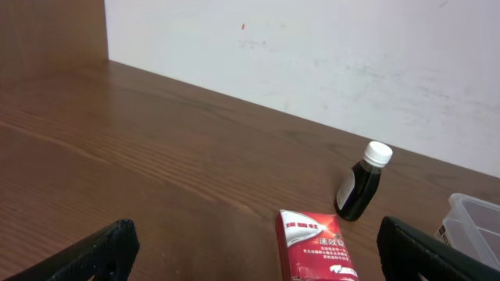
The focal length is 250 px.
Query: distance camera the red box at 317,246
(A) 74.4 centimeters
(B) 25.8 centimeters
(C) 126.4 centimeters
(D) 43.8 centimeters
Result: B
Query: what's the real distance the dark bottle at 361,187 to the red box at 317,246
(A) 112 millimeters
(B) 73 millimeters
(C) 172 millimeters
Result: A
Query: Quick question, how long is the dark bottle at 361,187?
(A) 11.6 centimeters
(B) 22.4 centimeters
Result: A
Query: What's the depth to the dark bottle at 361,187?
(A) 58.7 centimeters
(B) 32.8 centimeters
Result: B
